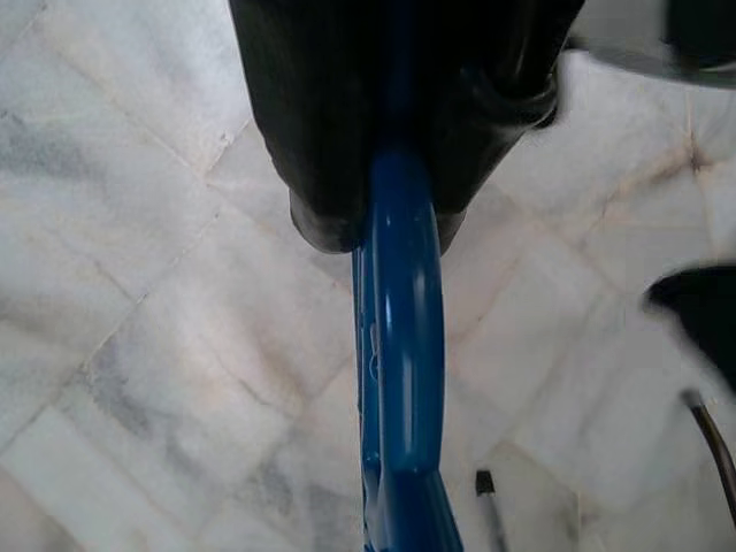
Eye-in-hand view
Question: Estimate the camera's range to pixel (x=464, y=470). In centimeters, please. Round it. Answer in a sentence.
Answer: Relative to the camera, pixel (x=464, y=470) sits at a depth of 71 cm.

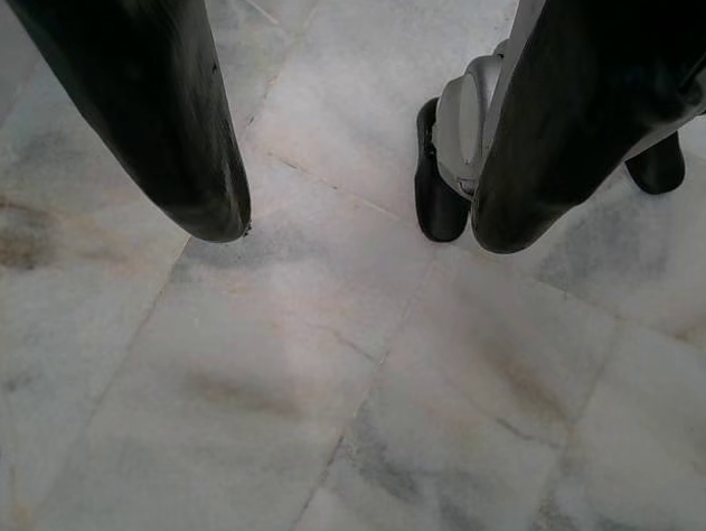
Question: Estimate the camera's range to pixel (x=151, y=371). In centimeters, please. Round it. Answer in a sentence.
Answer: Relative to the camera, pixel (x=151, y=371) sits at a depth of 62 cm.

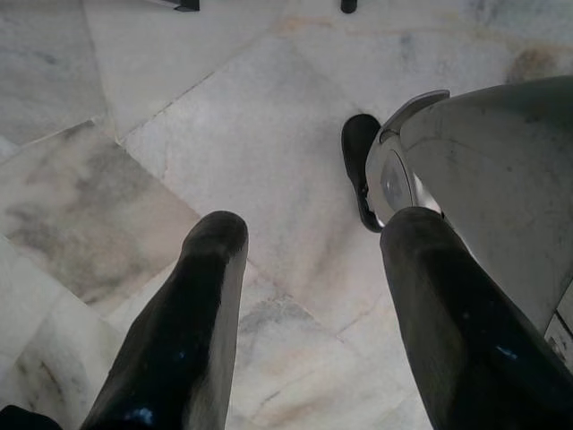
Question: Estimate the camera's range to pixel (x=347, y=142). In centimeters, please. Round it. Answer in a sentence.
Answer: Relative to the camera, pixel (x=347, y=142) sits at a depth of 58 cm.

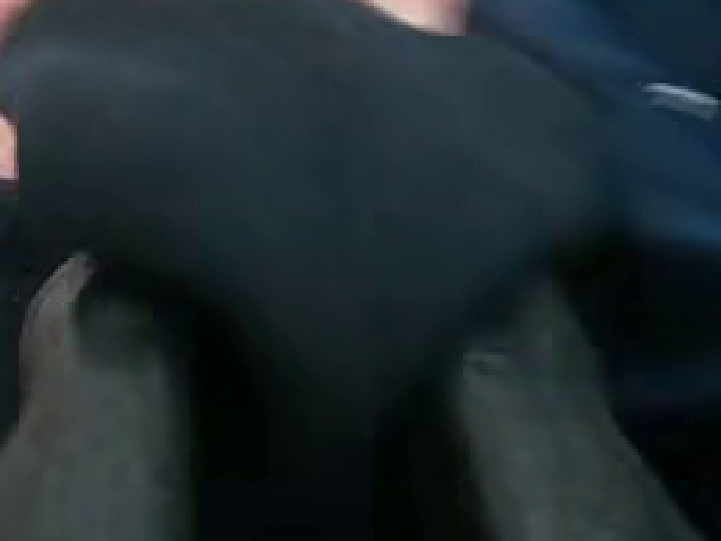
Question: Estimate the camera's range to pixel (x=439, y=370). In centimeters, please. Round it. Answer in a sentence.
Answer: Relative to the camera, pixel (x=439, y=370) sits at a depth of 7 cm.

